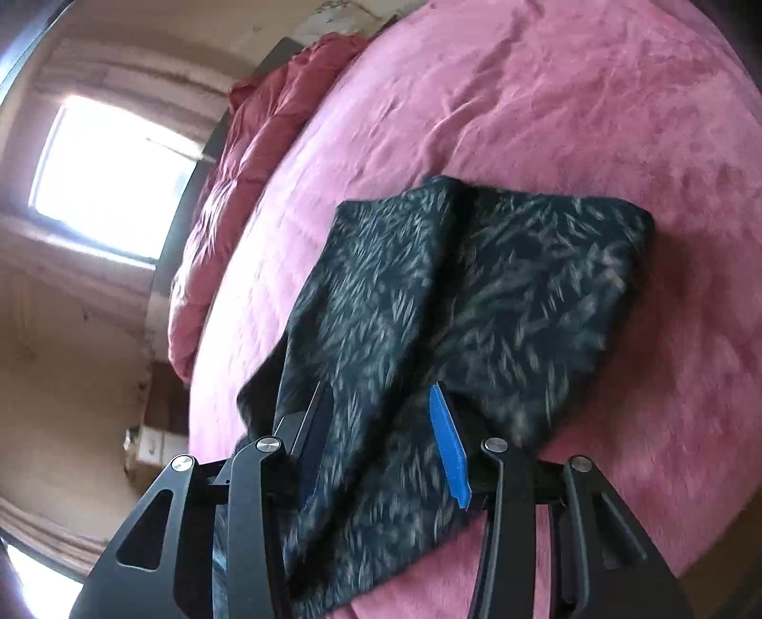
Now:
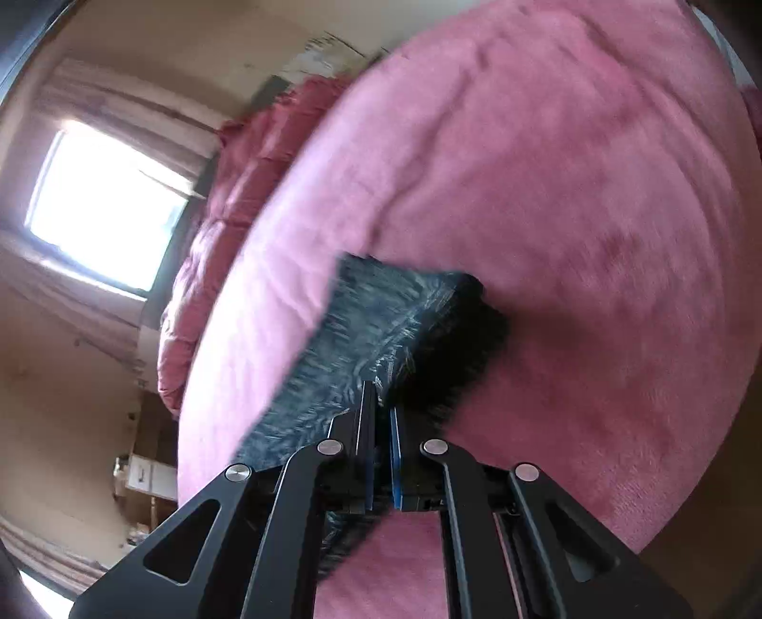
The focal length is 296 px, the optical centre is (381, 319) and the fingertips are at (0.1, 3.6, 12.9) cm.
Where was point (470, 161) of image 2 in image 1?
[549, 84]
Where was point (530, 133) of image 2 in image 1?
[609, 63]
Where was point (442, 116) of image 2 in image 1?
[502, 48]
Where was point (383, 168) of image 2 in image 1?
[439, 96]
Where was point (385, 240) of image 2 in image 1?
[456, 162]
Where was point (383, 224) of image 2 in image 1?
[451, 147]
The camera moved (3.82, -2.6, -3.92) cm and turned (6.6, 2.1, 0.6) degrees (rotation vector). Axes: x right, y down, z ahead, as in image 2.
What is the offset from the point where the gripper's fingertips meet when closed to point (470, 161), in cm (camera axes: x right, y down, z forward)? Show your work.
Match in image 1: (549, 84)
Lens distortion: too large to triangulate
Depth ≈ 17.7 cm
Right of the camera ≈ 6.2 cm
Down from the camera ≈ -11.0 cm
Offset = (right, down, depth) - fingertips = (6.2, -11.0, 17.7) - (0.1, 3.6, 12.9) = (6.1, -14.6, 4.8) cm
Between the fingers? no
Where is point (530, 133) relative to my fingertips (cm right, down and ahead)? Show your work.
Match in image 1: (609, 63)
Lens distortion: too large to triangulate
Depth ≈ 14.2 cm
Right of the camera ≈ 9.5 cm
Down from the camera ≈ -11.8 cm
Offset = (right, down, depth) - fingertips = (9.5, -11.8, 14.2) - (0.1, 3.6, 12.9) = (9.4, -15.4, 1.3) cm
Between the fingers? no
